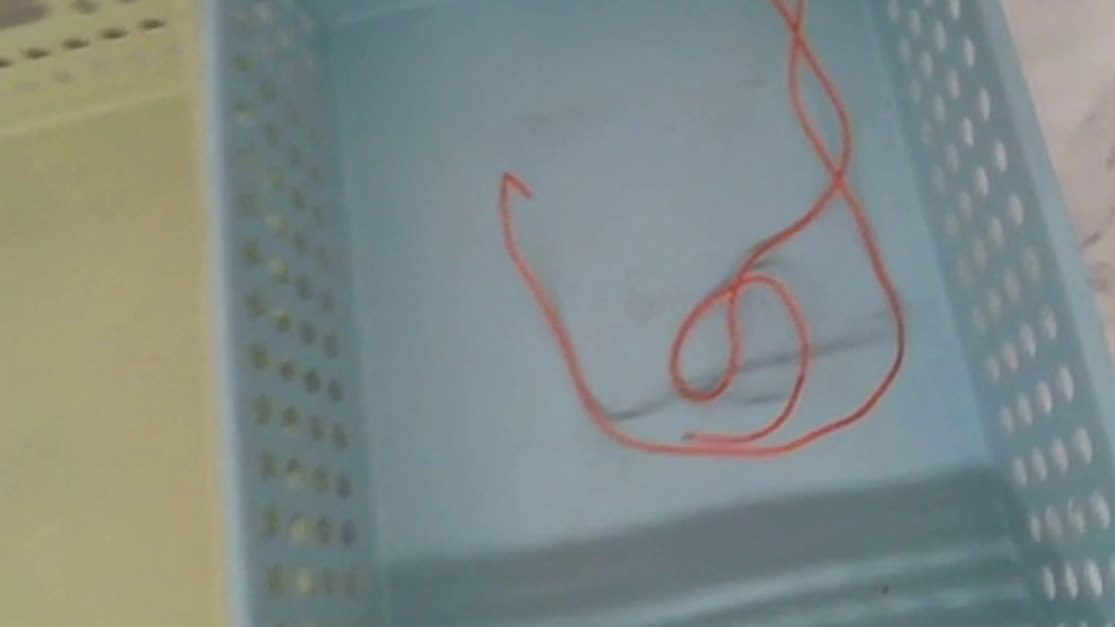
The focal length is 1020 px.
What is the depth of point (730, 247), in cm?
32.8
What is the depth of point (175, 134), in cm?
37.4
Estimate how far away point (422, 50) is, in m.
0.365
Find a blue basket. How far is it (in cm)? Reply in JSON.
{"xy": [271, 350], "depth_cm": 28.1}
